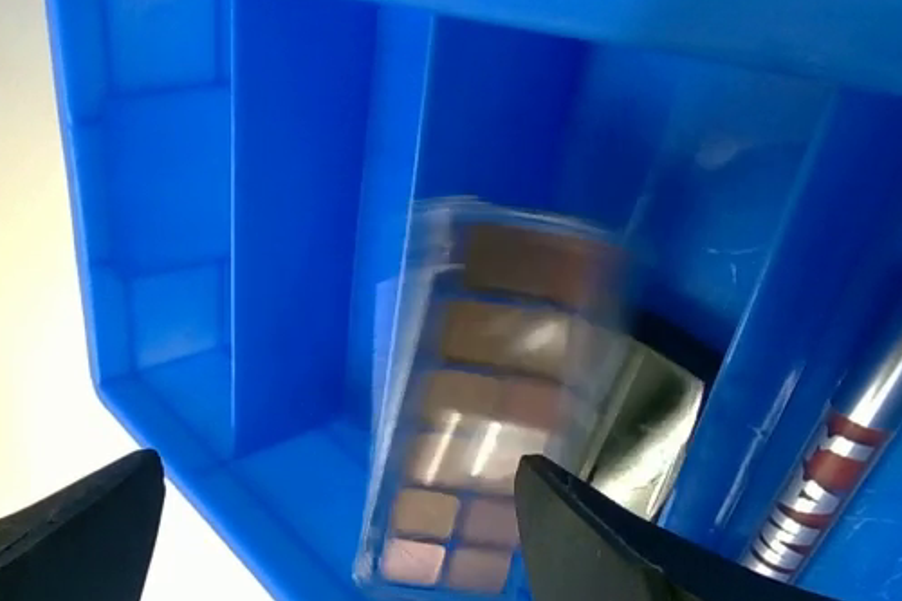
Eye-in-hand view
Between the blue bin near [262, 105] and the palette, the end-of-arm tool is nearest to the palette.
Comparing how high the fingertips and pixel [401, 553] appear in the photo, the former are higher.
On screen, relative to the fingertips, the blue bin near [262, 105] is higher.
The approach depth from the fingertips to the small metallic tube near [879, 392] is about 1.2 cm.
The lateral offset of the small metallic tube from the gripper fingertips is 11.4 cm to the right.
